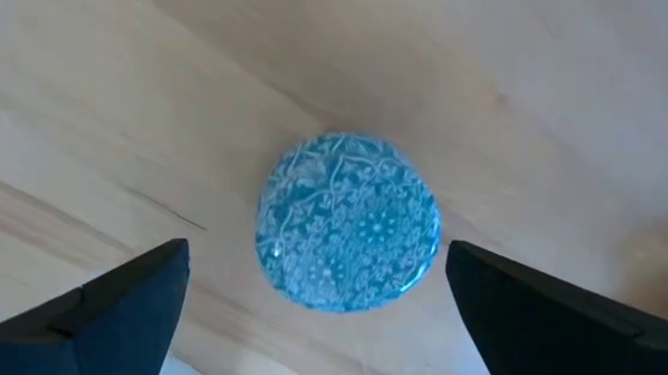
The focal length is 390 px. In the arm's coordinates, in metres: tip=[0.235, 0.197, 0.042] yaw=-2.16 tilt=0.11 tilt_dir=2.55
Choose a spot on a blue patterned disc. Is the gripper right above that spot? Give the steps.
Blue patterned disc: at (348, 224)
Spot straight below the gripper: (321, 233)
Gap right in the image ≈ 0.008 m
Gap up in the image ≈ 0.004 m
Image right, in the arm's axes = (cos(yaw), sin(yaw)) = (cos(-2.16), sin(-2.16)) = (-0.556, -0.831)
Image up, in the arm's axes = (-sin(yaw), cos(yaw)) = (0.831, -0.556)
Move = gap right × image right + gap up × image up = 0.008 × (-0.556, -0.831) + 0.004 × (0.831, -0.556) = (-0.001, -0.009) m
New position = tip + move = (0.235, 0.197) + (-0.001, -0.009) = (0.234, 0.188) m
Distance to move = √((-0.001)² + (-0.009)²) = 0.009 m
Lined up (within 0.02 m)? 0.009 < 0.02, so yes
